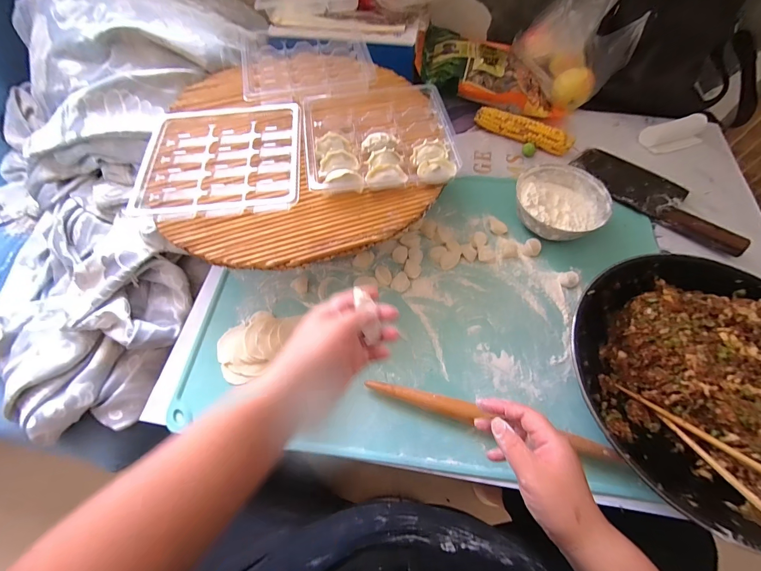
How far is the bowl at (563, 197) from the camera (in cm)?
55.8
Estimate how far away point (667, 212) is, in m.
0.578
